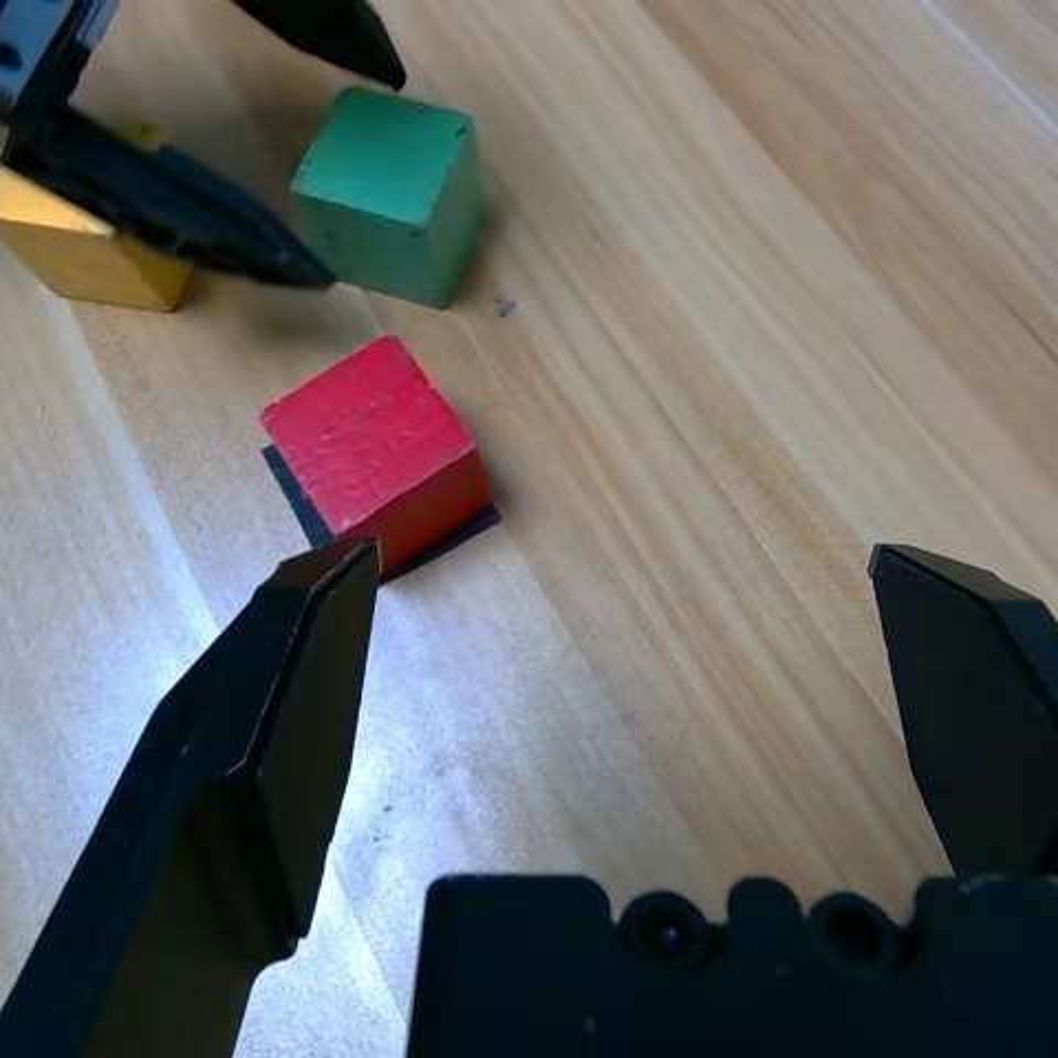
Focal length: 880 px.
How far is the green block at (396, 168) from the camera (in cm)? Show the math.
Real size ~ 5.4 cm
Edges: (363, 285), (415, 102)
Apparent size = sqrt((415 - 363)**2 + (285 - 102)**2) = 190 px
Depth = focal length * real size / apparent size = 880 * 5.4 / 190 = 25.0 cm
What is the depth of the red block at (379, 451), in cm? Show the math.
Real size ~ 5.3 cm
Edges: (328, 371), (438, 542)
Apparent size = sqrt((438 - 328)**2 + (542 - 371)**2) = 203 px
Depth = focal length * real size / apparent size = 880 * 5.3 / 203 = 23.0 cm
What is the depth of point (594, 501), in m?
0.245
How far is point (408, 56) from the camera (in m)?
0.309
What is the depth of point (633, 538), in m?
0.240
